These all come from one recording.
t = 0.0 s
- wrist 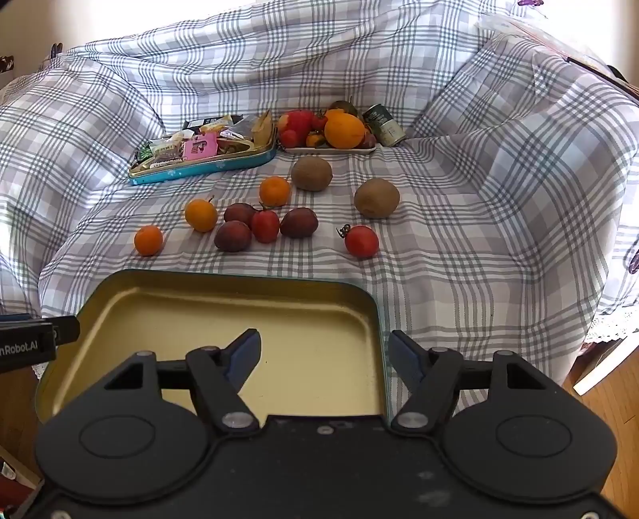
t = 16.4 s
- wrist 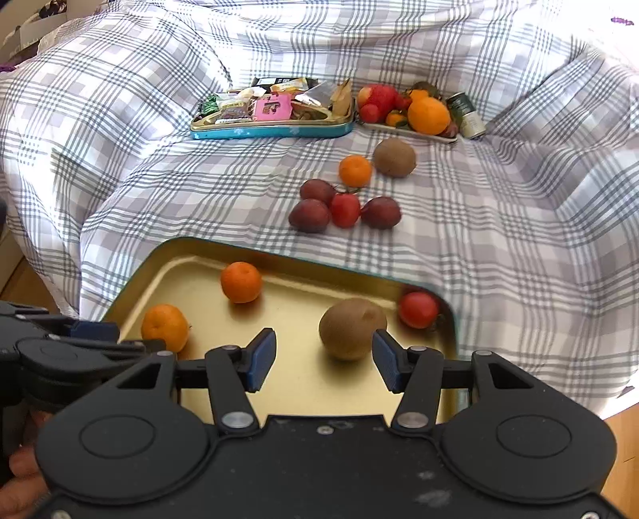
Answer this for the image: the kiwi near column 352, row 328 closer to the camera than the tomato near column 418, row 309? Yes
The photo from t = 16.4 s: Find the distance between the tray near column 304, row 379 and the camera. I'd estimate 23.6 centimetres.
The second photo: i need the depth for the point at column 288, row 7 45.5 centimetres, roughly.
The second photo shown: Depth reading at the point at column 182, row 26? Roughly 45.4 centimetres from the viewpoint.
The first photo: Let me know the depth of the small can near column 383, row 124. Roughly 57.2 centimetres.
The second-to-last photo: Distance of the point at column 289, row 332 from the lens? The depth is 27.7 centimetres.
